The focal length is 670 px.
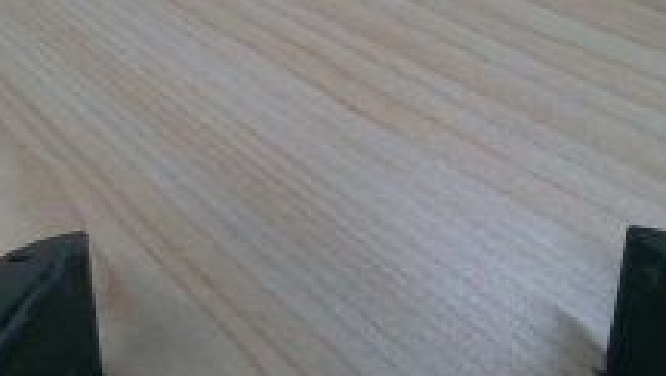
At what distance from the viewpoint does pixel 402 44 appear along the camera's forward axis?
0.137m

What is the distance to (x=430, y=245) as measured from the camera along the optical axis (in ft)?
0.370

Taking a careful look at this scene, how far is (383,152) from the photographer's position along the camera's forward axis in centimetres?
12.3

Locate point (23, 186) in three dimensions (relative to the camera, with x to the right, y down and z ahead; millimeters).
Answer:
(-55, 0, 115)

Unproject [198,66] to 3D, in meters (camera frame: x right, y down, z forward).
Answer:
(-0.026, -0.024, 0.132)

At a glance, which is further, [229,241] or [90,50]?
[90,50]

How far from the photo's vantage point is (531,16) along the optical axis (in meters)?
0.142

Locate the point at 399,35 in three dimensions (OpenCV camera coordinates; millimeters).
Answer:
(13, -31, 138)

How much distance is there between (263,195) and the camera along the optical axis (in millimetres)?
116

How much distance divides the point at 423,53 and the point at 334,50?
0.018m

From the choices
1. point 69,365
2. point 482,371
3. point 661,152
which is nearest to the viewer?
point 69,365

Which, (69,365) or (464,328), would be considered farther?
(464,328)

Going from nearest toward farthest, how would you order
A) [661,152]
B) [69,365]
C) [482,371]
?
[69,365]
[482,371]
[661,152]

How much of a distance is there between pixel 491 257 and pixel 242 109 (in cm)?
5.3

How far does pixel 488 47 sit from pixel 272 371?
0.256 ft

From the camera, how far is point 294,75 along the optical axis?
0.131 metres

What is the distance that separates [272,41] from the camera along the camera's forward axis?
136mm

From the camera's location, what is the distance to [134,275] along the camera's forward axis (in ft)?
0.352

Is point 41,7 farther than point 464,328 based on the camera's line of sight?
Yes

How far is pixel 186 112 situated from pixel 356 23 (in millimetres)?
40

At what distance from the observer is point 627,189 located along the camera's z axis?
0.120 metres

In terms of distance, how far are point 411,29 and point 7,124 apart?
8.1 centimetres
